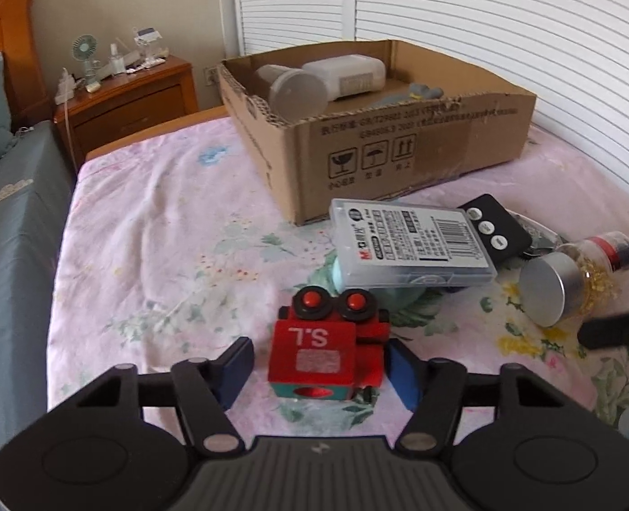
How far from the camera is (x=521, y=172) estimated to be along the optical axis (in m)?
0.28

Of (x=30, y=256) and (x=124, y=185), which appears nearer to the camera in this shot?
(x=124, y=185)

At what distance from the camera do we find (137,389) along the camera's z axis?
0.08 m

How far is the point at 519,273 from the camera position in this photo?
0.637 feet

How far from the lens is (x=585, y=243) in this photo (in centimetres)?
15.1

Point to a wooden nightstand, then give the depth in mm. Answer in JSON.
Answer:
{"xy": [130, 102], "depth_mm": 850}

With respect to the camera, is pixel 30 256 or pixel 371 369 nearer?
pixel 371 369

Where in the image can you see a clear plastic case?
(410, 246)

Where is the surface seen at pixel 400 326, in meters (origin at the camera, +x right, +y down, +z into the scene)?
(0.046, 0.038, 0.174)

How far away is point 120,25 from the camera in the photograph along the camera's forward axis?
91.9 centimetres

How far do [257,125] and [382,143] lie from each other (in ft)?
0.28

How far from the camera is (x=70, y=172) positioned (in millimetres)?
825

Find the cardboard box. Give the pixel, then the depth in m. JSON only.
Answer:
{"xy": [414, 147], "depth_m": 0.221}

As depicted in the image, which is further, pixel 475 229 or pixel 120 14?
pixel 120 14

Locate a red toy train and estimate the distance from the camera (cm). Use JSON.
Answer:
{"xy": [313, 354], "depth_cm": 13.5}

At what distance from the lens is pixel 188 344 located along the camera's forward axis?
0.554 ft

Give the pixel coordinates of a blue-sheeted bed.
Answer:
(4, 242)

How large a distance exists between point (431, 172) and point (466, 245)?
0.304 feet

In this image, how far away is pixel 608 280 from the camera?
13.3 centimetres

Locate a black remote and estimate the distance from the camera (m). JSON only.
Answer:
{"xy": [495, 228], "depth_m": 0.194}

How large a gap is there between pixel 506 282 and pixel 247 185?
208 millimetres

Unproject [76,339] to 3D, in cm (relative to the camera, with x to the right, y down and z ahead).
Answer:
(-15.0, 5.2, 16.8)

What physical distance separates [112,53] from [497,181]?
1.25 metres
